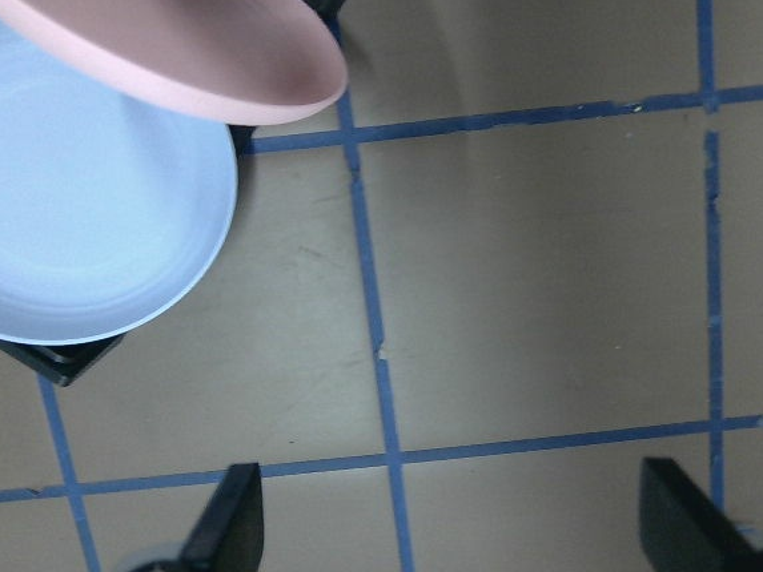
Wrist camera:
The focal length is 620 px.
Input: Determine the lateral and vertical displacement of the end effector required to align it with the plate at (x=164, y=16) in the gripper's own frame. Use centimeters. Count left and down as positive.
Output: 11.6, -14.9
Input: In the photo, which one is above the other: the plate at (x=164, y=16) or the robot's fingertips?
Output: the plate at (x=164, y=16)
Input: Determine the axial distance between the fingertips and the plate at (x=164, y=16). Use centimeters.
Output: 12.7
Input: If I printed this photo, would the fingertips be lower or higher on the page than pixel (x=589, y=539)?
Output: higher
